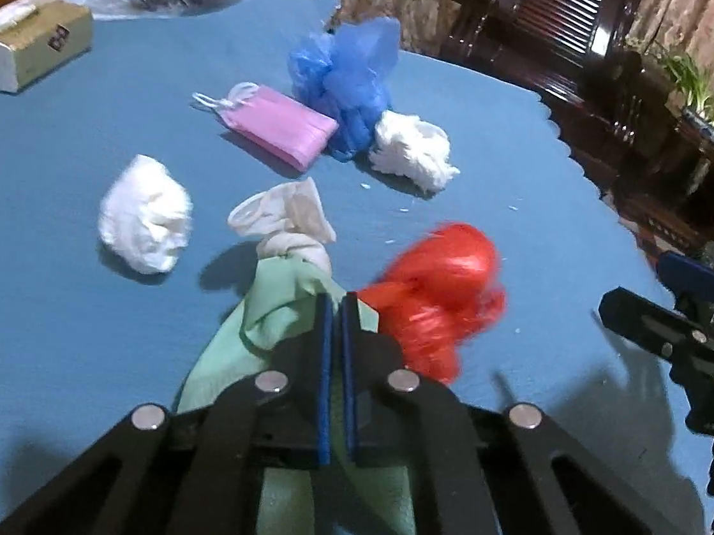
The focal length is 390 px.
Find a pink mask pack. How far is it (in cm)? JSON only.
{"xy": [281, 127], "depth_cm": 25.4}
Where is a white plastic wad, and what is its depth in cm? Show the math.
Location: (412, 150)
Endpoints: (374, 133), (459, 171)
Size in pixels = sqrt((459 - 374)**2 + (171 - 133)**2) = 93 px
Actual size ~ 6.6 cm
Distance = focal length * actual size / size in pixels = 390 * 6.6 / 93 = 27.7 cm
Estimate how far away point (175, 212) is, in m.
0.166
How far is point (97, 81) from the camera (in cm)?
30.4
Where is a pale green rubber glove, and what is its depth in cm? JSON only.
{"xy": [268, 303], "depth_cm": 13.9}
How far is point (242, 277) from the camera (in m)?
0.191
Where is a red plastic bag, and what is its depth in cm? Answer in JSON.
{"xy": [444, 290], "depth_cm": 16.1}
